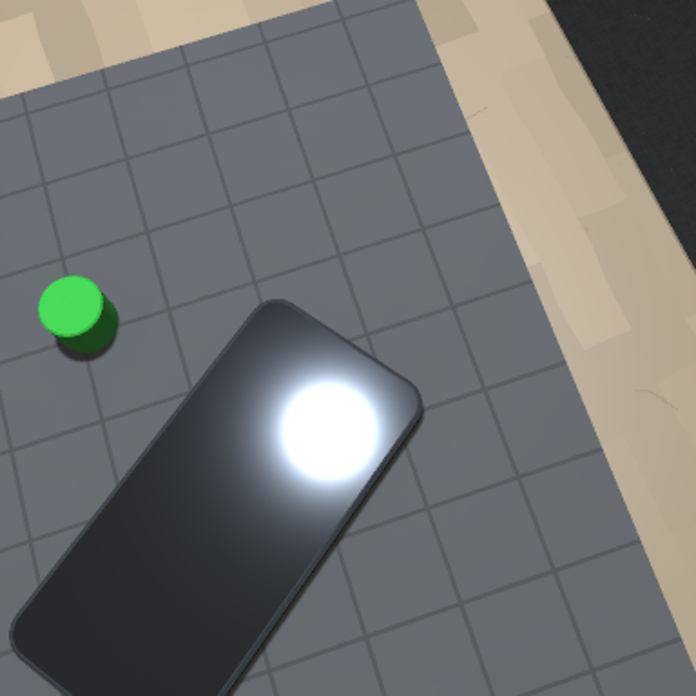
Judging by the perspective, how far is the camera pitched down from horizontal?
72 degrees

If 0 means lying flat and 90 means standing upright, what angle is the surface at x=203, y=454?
0 degrees

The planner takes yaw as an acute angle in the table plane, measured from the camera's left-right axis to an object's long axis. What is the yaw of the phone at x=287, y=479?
54 degrees

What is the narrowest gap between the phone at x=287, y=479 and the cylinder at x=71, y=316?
0.041 m

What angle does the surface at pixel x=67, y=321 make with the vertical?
90 degrees

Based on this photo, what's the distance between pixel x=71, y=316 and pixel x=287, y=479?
0.101 m

